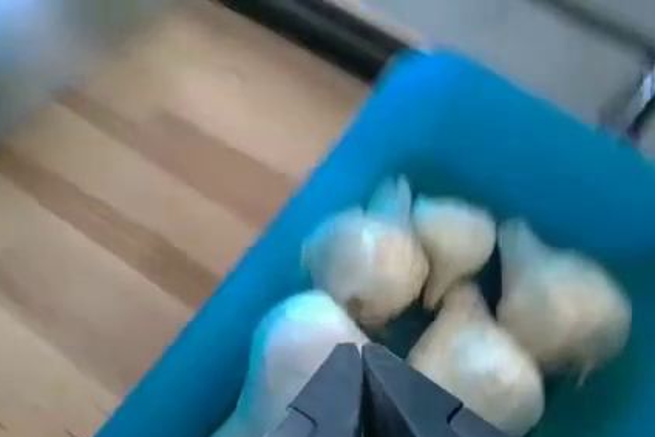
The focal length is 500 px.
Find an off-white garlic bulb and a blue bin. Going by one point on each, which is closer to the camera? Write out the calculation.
Off-white garlic bulb: pixel (563, 311), depth ≈ 16.9 cm
Blue bin: pixel (450, 128), depth ≈ 19.0 cm
Compare the depths: 16.9 < 19.0
Closer: off-white garlic bulb
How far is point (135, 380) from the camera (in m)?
0.195
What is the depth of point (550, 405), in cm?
18.0
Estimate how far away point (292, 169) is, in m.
0.233
